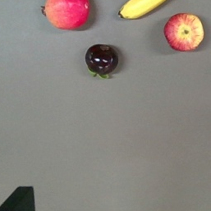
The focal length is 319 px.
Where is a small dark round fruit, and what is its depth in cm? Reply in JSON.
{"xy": [101, 59], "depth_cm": 58.2}
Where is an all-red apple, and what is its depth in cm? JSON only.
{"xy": [67, 9], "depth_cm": 55.6}
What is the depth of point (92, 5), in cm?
62.1
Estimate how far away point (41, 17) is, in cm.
63.0
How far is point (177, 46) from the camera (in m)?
0.560
